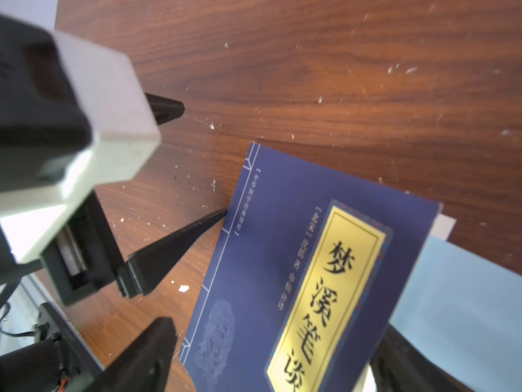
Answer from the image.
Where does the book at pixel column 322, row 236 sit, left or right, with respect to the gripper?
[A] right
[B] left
[A]
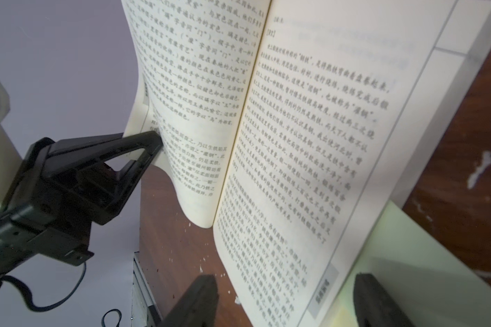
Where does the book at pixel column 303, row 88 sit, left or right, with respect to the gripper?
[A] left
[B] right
[B]
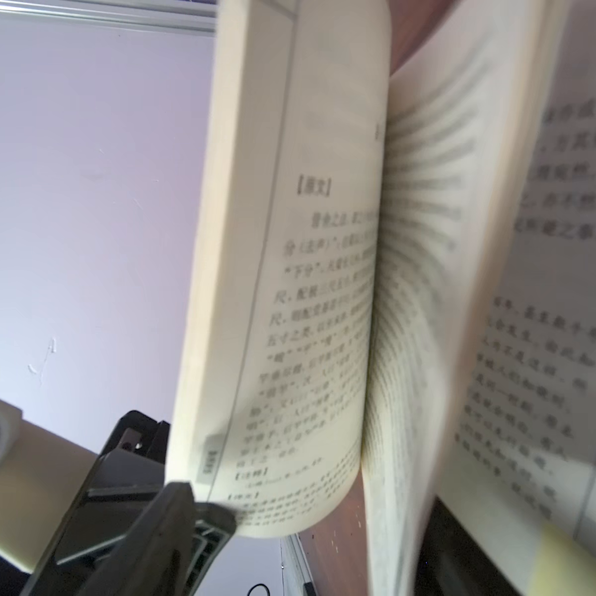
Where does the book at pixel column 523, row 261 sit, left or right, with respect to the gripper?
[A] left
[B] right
[B]
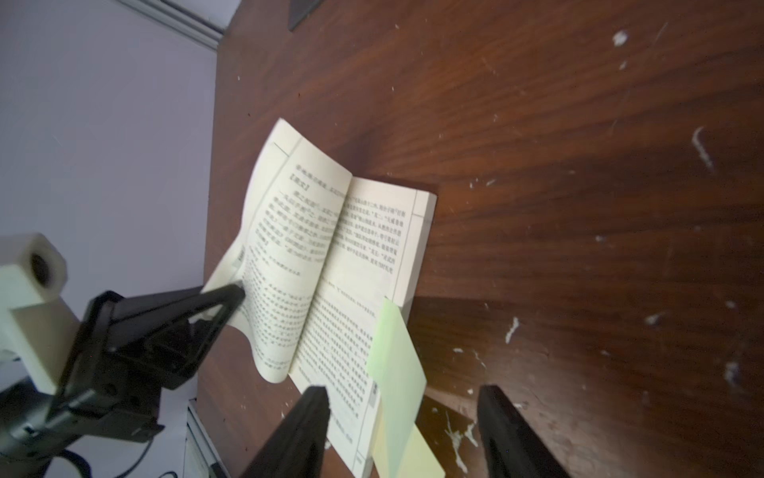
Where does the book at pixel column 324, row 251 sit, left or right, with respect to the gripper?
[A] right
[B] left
[B]
